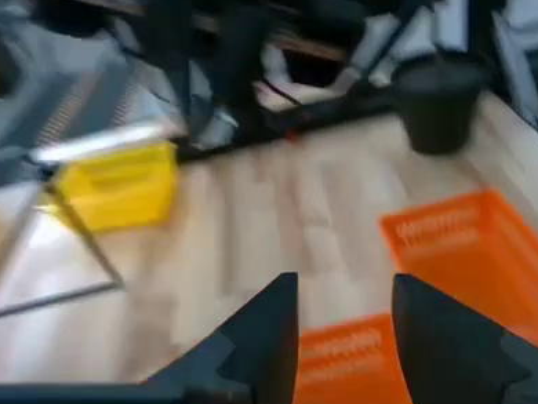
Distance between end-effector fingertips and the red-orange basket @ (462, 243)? about 38.9 cm
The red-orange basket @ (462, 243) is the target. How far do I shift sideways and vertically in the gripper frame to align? 15.2 cm to the right, 13.3 cm down
